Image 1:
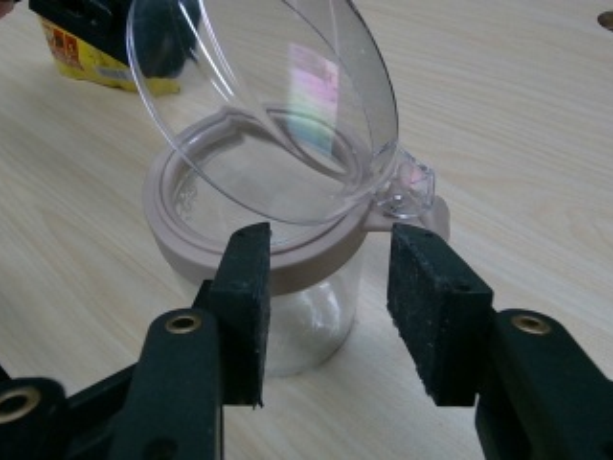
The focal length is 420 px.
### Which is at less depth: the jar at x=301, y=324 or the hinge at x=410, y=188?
the hinge

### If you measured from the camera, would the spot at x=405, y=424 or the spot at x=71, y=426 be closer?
the spot at x=71, y=426

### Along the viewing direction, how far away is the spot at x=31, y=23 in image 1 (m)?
roughly 0.422 m

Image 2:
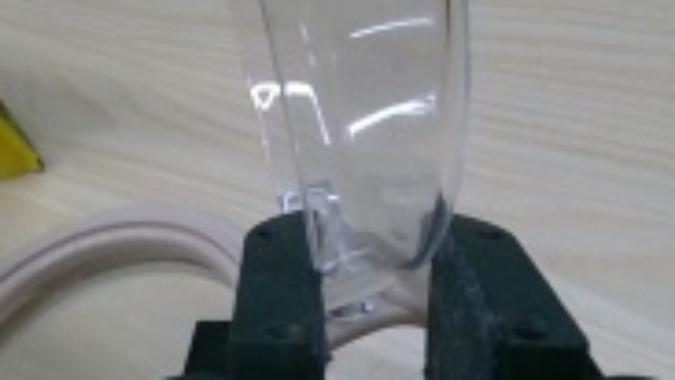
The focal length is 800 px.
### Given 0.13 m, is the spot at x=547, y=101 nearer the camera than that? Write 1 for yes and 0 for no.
0

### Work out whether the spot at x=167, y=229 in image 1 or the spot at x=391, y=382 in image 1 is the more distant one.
the spot at x=391, y=382 in image 1

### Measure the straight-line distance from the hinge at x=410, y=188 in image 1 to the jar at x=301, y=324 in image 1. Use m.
roughly 0.073 m

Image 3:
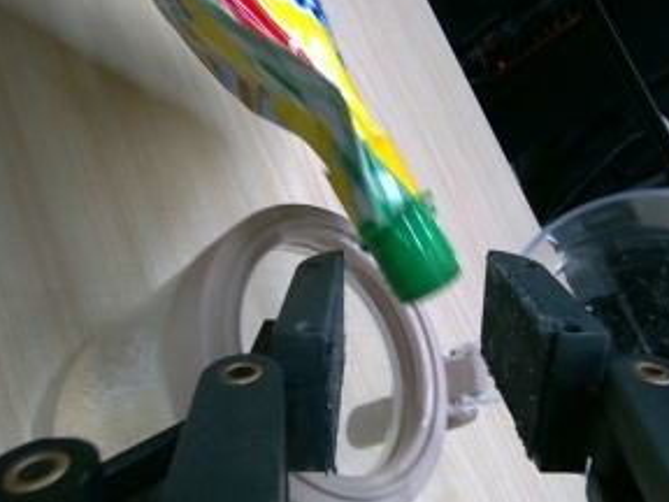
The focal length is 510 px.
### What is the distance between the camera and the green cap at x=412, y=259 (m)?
roughly 0.104 m

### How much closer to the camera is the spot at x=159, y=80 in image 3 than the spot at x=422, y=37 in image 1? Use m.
0.126 m

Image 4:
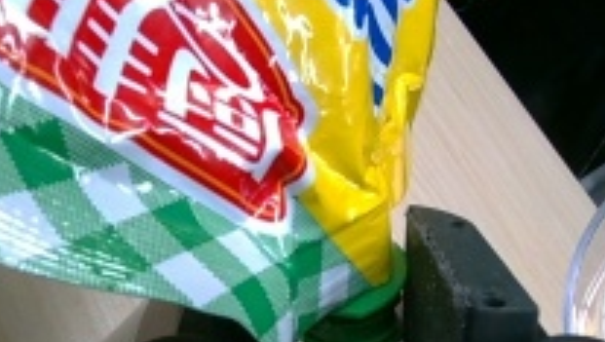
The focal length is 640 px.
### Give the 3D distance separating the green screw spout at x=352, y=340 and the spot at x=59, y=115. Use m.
roughly 0.053 m

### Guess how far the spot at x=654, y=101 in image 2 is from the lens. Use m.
roughly 0.300 m

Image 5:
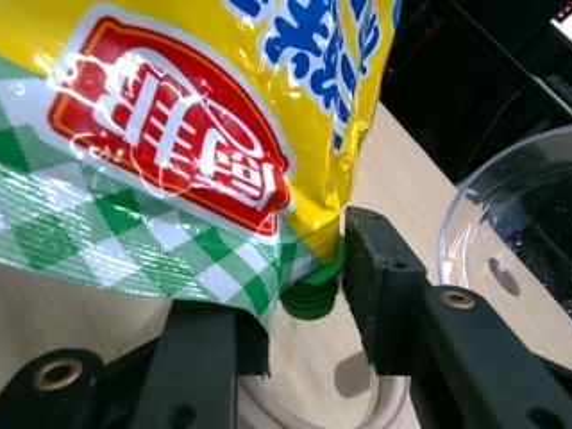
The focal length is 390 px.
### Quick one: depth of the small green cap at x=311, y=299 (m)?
roughly 0.102 m

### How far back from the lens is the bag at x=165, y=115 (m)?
roughly 0.062 m

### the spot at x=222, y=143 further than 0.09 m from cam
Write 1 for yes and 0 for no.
0

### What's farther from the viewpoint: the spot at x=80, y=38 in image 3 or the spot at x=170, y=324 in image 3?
the spot at x=80, y=38 in image 3

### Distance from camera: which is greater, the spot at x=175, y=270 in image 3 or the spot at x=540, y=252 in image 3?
the spot at x=175, y=270 in image 3

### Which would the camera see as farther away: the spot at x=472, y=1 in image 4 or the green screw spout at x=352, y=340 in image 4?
the spot at x=472, y=1 in image 4

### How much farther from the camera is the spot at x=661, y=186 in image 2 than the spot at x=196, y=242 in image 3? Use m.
0.043 m

